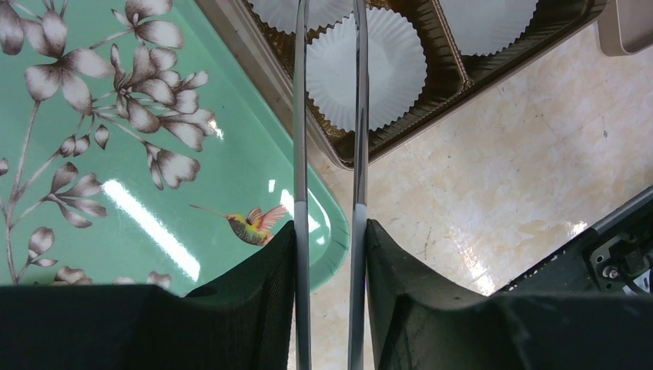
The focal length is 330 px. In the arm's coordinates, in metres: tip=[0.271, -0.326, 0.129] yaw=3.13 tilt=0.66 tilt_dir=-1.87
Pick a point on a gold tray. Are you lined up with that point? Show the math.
Gold tray: at (461, 76)
Going straight down, the gripper lands at: (300, 177)
Gap right in the picture ≈ 0.096 m
Gap up in the picture ≈ 0.071 m
Picture right, in the arm's axes = (cos(yaw), sin(yaw)) = (cos(3.13), sin(3.13)) = (-1.000, 0.012)
Picture up, in the arm's axes = (-sin(yaw), cos(yaw)) = (-0.012, -1.000)
Move = gap right × picture right + gap up × picture up = 0.096 × (-1.000, 0.012) + 0.071 × (-0.012, -1.000) = (-0.097, -0.070) m
Goal = tip + move = (0.271, -0.326) + (-0.097, -0.070) = (0.174, -0.396) m
Distance to move = √((-0.097)² + (-0.070)²) = 0.120 m
Lined up (within 0.02 m)? 0.120 ≥ 0.02, so no
